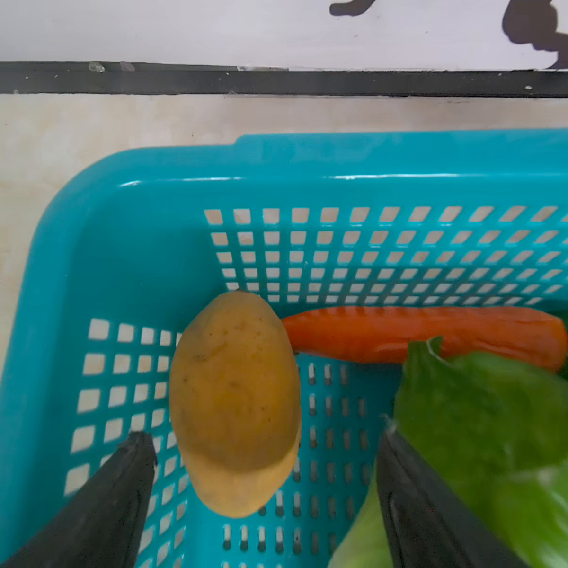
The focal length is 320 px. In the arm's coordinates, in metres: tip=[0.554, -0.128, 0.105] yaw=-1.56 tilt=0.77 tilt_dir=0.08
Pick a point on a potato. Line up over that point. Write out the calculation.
Potato: pixel (235, 381)
Going straight down, the gripper lands at: (263, 436)
Offset right in the image: about -0.010 m
Offset up in the image: about 0.019 m
Image right, in the arm's axes = (cos(yaw), sin(yaw)) = (cos(-1.56), sin(-1.56)) = (0.011, -1.000)
Image up, in the arm's axes = (-sin(yaw), cos(yaw)) = (1.000, 0.011)
Move = offset right * image right + offset up * image up = -0.010 * (0.011, -1.000) + 0.019 * (1.000, 0.011) = (0.019, 0.010) m
Target = tip + move = (0.554, -0.128) + (0.019, 0.010) = (0.573, -0.118) m
Distance to move = sqrt(0.019^2 + 0.010^2) = 0.021 m
Lined up to begin with (within 0.02 m)? 0.021 >= 0.02, so no
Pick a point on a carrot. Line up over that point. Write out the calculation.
Carrot: pixel (361, 334)
Going straight down, the gripper lands at: (263, 436)
Offset right in the image: about 0.049 m
Offset up in the image: about 0.039 m
Image right, in the arm's axes = (cos(yaw), sin(yaw)) = (cos(-1.56), sin(-1.56)) = (0.011, -1.000)
Image up, in the arm's axes = (-sin(yaw), cos(yaw)) = (1.000, 0.011)
Move = offset right * image right + offset up * image up = 0.049 * (0.011, -1.000) + 0.039 * (1.000, 0.011) = (0.040, -0.049) m
Target = tip + move = (0.554, -0.128) + (0.040, -0.049) = (0.594, -0.177) m
Distance to move = sqrt(0.040^2 + (-0.049)^2) = 0.063 m
Lined up to begin with (within 0.02 m)? 0.063 >= 0.02, so no
